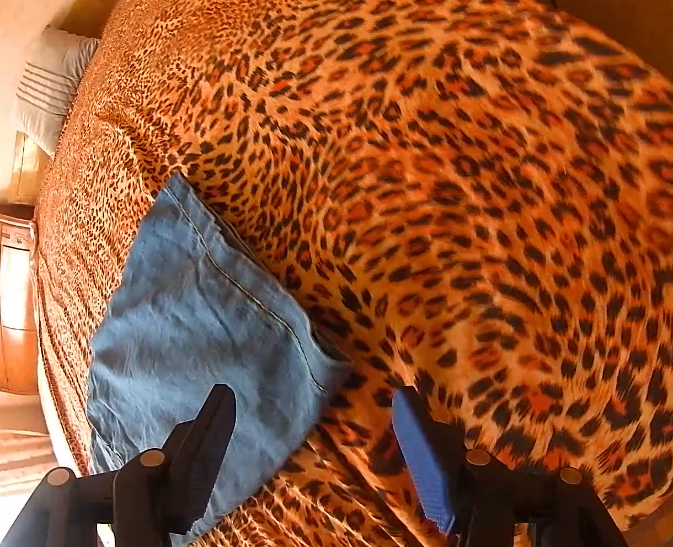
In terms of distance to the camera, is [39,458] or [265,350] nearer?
[265,350]

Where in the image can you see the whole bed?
(495, 172)

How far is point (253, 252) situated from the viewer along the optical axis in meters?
0.197

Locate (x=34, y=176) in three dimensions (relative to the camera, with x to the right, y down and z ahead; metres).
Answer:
(-1.541, -0.555, 1.188)

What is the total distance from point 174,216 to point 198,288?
0.068m

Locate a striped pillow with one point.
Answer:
(51,84)

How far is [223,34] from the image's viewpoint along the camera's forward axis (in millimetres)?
256

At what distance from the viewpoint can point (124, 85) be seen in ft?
1.369

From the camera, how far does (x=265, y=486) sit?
0.185 m

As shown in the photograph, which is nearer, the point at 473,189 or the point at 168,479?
the point at 168,479

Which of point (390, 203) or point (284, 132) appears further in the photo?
point (284, 132)

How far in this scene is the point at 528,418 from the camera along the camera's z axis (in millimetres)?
106

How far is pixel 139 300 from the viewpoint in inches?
9.46

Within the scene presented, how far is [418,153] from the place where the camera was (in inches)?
5.58

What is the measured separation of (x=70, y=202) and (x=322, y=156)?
2.191 ft

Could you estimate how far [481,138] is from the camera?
12.7 cm

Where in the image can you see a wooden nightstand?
(6, 299)

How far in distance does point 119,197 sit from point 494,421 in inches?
16.79

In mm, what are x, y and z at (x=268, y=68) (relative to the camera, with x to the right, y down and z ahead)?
(-45, -149, 209)

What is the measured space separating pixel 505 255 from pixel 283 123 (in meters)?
0.149
